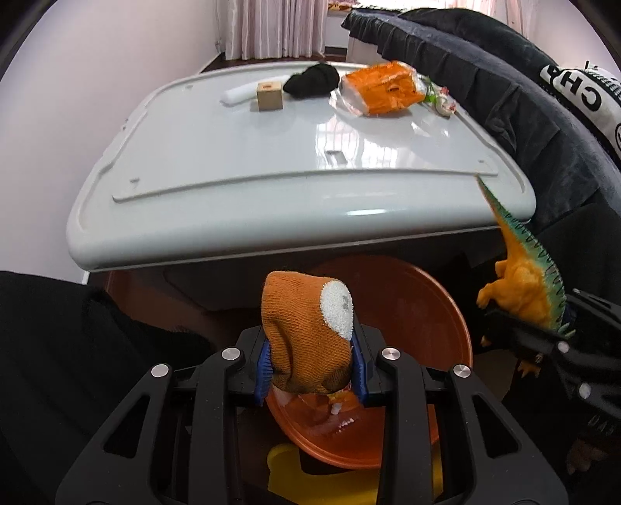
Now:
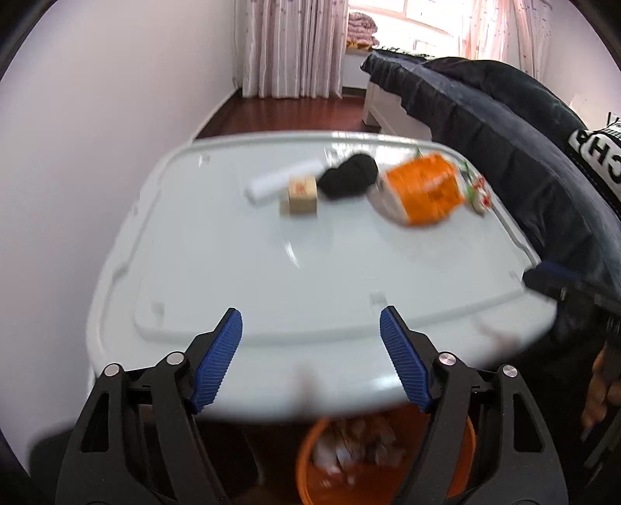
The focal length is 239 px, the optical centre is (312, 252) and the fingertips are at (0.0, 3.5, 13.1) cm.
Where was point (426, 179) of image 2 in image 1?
[383, 78]
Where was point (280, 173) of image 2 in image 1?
[251, 84]
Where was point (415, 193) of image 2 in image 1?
[372, 87]
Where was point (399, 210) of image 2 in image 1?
[358, 101]
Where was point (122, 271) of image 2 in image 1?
[108, 167]
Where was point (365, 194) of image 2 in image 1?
[329, 96]
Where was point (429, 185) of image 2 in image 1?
[385, 81]
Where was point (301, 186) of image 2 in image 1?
[268, 85]
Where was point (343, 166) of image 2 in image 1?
[306, 72]
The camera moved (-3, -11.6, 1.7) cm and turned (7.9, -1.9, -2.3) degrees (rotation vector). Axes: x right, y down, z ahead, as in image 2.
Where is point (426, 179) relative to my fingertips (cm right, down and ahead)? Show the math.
Same point in image 1: (383, 78)
Lens distortion: too large to triangulate
Depth by eye ≈ 28.1 cm
Right of the camera ≈ 15.2 cm
Down from the camera ≈ -9.7 cm
Offset = (right, down, depth) − fingertips = (15.2, -9.7, 28.1) − (0.0, 3.5, 13.1) = (15.2, -13.2, 15.0) cm
Between the fingers? no
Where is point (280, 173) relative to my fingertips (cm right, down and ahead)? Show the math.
Same point in image 1: (251, 84)
Lens distortion: too large to triangulate
Depth by eye ≈ 32.3 cm
Right of the camera ≈ -4.5 cm
Down from the camera ≈ -11.3 cm
Offset = (right, down, depth) − fingertips = (-4.5, -11.3, 32.3) − (0.0, 3.5, 13.1) = (-4.5, -14.8, 19.2) cm
Between the fingers? no
